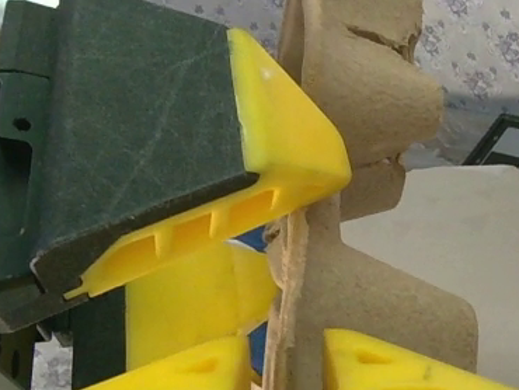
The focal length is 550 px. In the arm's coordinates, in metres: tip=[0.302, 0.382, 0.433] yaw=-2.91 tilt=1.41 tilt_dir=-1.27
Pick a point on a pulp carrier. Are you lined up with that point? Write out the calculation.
Pulp carrier: at (358, 80)
Where the gripper would land, going straight down: (303, 379)
Error right in the image ≈ 0.024 m
Error up in the image ≈ 0.076 m
Image right, in the arm's axes = (cos(yaw), sin(yaw)) = (cos(-2.91), sin(-2.91)) = (-0.973, -0.230)
Image up, in the arm's axes = (-sin(yaw), cos(yaw)) = (0.230, -0.973)
Move = error right · image right + error up · image up = 0.024 · (-0.973, -0.230) + 0.076 · (0.230, -0.973) = (-0.006, -0.079) m
New position = tip + move = (0.302, 0.382) + (-0.006, -0.079) = (0.296, 0.303) m
Length of the move = √((-0.006)² + (-0.079)²) = 0.079 m
Lined up (within 0.02 m)? 0.079 ≥ 0.02, so no
